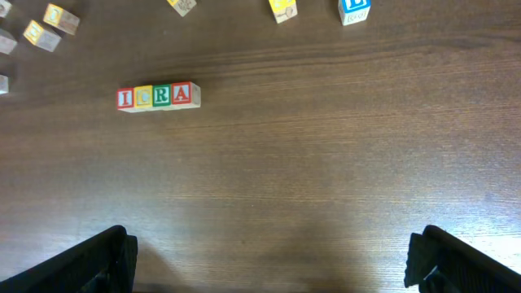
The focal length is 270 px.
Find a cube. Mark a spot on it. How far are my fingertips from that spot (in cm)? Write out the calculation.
Where the fingertips would meet: at (257, 242), depth: about 9.5 cm
Cube: at (352, 16), depth: about 33.1 cm
Ahead = object depth - fingertip depth = 33.1 - 9.5 = 23.6 cm
Right of the fingertips: about 11.9 cm
Down from the fingertips: about -19.7 cm
Total distance = sqrt(ahead^2 + right^2 + down^2) = sqrt(23.6^2 + 11.9^2 + (-19.7)^2) = 33.0 cm
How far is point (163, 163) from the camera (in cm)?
40.8
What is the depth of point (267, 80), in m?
0.373
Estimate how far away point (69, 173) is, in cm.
44.6
